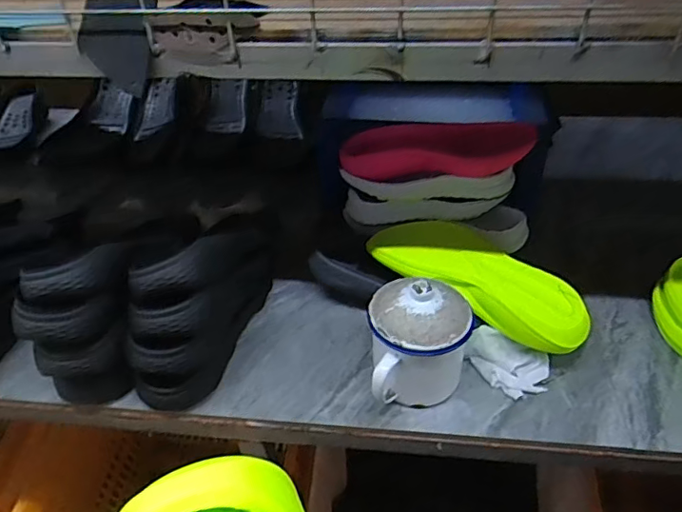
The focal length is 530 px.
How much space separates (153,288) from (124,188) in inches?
24.95

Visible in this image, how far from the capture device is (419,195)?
71.3 cm

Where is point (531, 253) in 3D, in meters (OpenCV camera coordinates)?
(0.301, -0.004, 0.840)

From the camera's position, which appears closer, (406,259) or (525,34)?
(525,34)

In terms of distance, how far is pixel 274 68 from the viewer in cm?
44.5

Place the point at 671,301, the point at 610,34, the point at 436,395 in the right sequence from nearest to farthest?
the point at 610,34, the point at 436,395, the point at 671,301

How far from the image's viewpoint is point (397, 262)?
649 millimetres

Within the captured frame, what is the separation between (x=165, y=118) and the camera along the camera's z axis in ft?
3.463

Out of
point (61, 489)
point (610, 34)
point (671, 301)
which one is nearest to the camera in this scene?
point (610, 34)

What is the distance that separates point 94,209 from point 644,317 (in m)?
0.983

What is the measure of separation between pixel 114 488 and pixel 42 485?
138 mm

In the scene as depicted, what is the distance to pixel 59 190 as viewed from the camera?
105.4cm

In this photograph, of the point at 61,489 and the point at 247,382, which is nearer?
the point at 247,382

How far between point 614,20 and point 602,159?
767 millimetres

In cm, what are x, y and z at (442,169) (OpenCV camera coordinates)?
(13.3, -11.3, 69.6)

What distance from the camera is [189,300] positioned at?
528mm

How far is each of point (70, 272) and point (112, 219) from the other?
610mm

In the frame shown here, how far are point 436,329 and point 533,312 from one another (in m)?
0.133

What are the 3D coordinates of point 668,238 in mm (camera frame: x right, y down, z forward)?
(638, -34, 1037)

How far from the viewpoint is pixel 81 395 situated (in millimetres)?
592

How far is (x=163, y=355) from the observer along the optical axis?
0.539 m

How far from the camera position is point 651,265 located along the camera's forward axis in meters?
1.071
